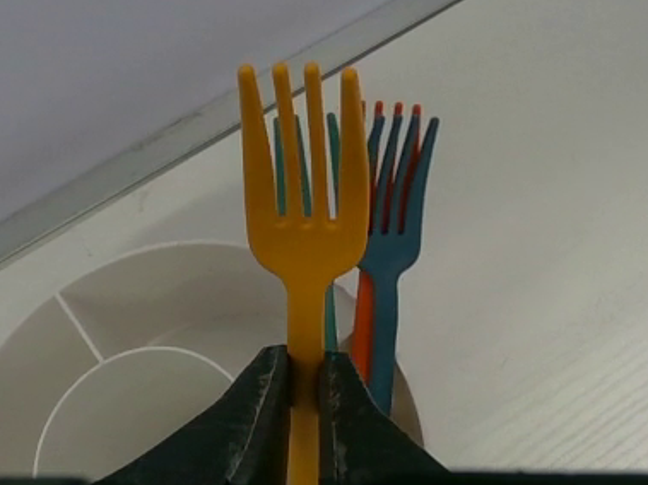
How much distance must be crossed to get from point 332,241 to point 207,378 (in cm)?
7.4

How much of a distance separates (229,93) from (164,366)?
0.764 ft

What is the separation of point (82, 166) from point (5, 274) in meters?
0.072

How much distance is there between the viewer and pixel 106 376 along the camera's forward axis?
0.183 metres

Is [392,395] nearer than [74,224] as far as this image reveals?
Yes

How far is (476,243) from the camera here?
31.2cm

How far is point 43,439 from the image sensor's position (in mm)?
174

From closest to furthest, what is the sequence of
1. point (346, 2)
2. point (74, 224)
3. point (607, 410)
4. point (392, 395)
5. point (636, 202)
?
1. point (392, 395)
2. point (607, 410)
3. point (636, 202)
4. point (74, 224)
5. point (346, 2)

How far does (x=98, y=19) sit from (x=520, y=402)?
0.249 m

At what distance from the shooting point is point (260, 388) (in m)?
0.116

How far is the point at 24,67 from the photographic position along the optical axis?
0.988ft

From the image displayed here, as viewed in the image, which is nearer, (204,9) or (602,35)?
(204,9)

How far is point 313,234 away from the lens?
12.8 cm

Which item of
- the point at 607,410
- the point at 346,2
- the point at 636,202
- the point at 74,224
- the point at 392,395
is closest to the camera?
the point at 392,395

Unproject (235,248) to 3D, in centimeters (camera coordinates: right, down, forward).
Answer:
(-2.9, 0.2, 21.7)

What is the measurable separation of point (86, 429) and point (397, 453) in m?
0.124

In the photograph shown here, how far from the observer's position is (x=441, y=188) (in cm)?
32.6

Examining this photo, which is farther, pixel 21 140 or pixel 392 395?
pixel 21 140

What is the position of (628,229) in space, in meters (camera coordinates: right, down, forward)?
(0.140, -0.006, 0.306)

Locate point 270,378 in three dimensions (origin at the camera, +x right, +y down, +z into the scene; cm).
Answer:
(-1.0, 2.5, 12.3)

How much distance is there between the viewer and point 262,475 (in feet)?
0.337

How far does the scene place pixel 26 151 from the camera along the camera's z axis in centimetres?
33.8

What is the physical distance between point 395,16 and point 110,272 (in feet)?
0.795
